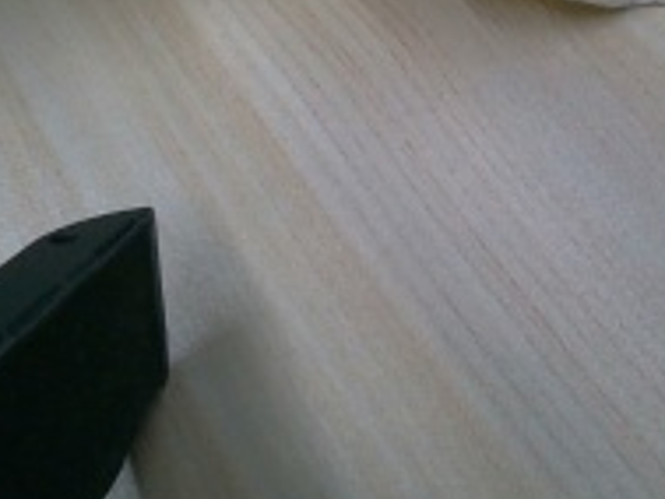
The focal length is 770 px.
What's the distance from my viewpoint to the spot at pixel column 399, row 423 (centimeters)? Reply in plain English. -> The estimated depth of the spot at pixel column 399, row 423 from the camera is 9.7 cm.
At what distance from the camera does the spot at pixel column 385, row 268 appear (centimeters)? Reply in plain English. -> The spot at pixel column 385, row 268 sits 10.5 cm from the camera.
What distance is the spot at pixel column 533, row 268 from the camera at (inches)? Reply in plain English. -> The distance between the lens and the spot at pixel column 533, row 268 is 4.0 in.
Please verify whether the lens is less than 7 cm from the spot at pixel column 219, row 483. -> No
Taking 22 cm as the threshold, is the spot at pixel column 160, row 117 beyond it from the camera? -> No
